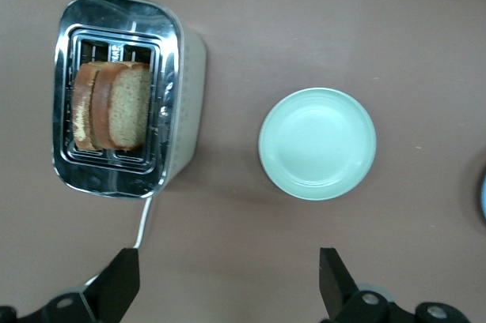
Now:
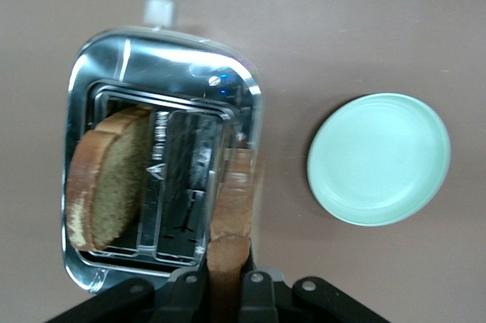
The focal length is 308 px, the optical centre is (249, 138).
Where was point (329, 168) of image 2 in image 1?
[278, 147]
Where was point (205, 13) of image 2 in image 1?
[193, 16]
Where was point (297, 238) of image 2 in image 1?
[249, 206]
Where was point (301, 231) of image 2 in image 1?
[253, 201]
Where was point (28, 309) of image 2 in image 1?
[23, 239]
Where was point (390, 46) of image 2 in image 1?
[331, 55]
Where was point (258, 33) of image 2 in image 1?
[230, 34]
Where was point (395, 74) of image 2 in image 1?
[335, 77]
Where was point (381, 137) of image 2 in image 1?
[322, 125]
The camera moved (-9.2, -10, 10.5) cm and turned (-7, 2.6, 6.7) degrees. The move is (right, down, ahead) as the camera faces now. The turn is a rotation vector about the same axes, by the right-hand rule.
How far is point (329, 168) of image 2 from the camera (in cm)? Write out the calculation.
Same point in image 1: (278, 147)
Lens distortion: small
Corrected for the turn = (278, 147) rotated by (7, -2.6, -6.7) degrees = (263, 107)
Parallax in x = 263 - 329 = -66 px
Pixels from centre = 263 - 249 = 14 px
Depth = (focal length * move right - pixels from centre * move ahead) / parallax = (308 * (-9.2) - 14 * 10.5) / (-66) = (-2833.6 - 147) / (-66) = -2980.6 / (-66) = 45.2 cm
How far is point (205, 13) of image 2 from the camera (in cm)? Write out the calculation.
Same point in image 1: (193, 16)
Lens distortion: small
Corrected for the turn = (193, 16) rotated by (7, -2.6, -6.7) degrees = (158, -23)
Parallax in x = 158 - 205 = -47 px
Pixels from centre = 158 - 249 = -91 px
Depth = (focal length * move right - pixels from centre * move ahead) / parallax = (308 * (-9.2) - (-91) * 10.5) / (-47) = (-2833.6 - (-955.5)) / (-47) = -1878.1 / (-47) = 40.0 cm
